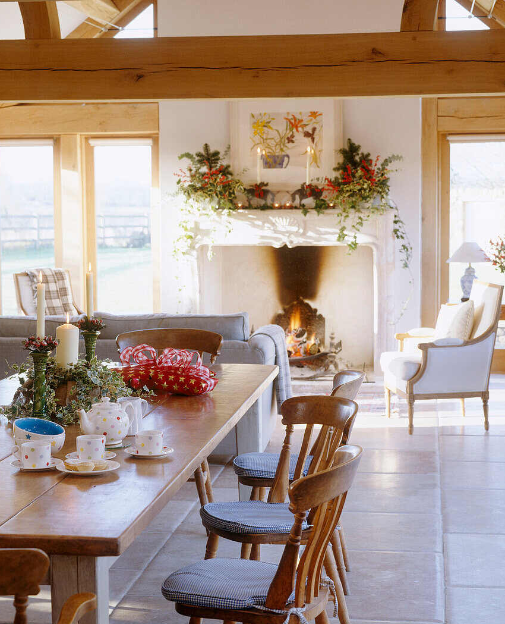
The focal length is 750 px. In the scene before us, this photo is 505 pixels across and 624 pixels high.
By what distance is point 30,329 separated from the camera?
14.1ft

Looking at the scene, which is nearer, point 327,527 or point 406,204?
point 327,527

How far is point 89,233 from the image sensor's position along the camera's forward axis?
779 cm

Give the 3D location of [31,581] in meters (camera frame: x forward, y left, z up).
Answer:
(1.20, 0.35, -0.43)

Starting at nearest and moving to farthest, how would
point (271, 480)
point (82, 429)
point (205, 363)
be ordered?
1. point (82, 429)
2. point (271, 480)
3. point (205, 363)

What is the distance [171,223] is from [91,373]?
4.97m

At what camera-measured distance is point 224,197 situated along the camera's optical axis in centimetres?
691

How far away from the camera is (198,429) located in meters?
2.25

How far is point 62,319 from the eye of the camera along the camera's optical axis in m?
4.31

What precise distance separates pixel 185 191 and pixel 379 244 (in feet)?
6.13

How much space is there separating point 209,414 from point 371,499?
169 cm

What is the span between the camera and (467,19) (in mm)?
7167

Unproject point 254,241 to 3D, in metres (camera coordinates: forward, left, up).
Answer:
(7.04, -0.02, 0.66)

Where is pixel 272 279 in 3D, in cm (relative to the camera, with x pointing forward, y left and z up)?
(761, -20, 33)

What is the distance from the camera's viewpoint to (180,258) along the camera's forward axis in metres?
7.15

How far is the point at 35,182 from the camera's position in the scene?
7809 millimetres

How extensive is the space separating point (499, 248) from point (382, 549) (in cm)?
432

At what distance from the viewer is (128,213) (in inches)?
305

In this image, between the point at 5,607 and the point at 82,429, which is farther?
the point at 5,607

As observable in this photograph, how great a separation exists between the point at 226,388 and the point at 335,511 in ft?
3.88

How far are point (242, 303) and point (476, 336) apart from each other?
9.51ft

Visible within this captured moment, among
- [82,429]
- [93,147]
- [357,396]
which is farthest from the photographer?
[93,147]

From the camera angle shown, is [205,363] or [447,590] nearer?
[447,590]
